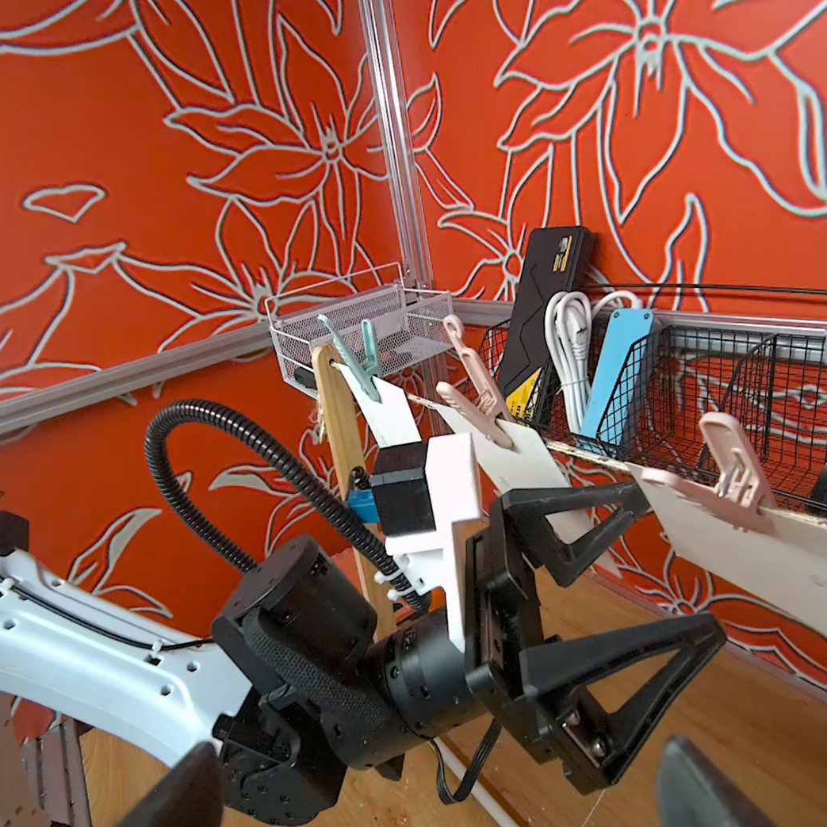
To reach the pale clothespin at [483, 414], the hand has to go right.
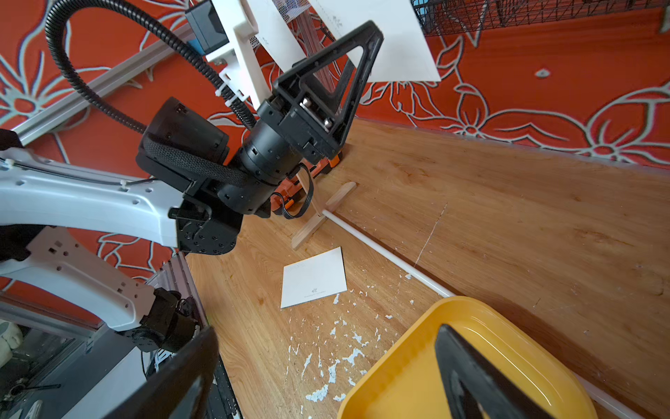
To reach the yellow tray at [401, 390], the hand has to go right.
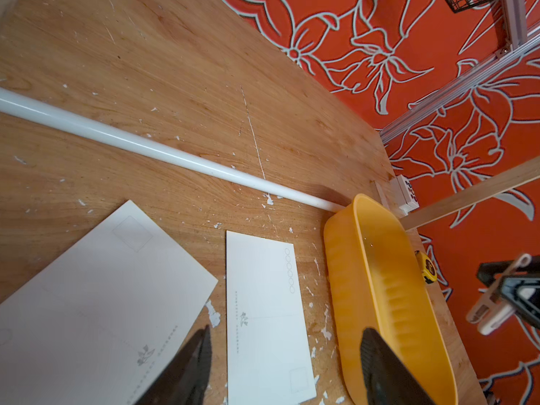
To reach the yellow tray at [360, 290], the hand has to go right.
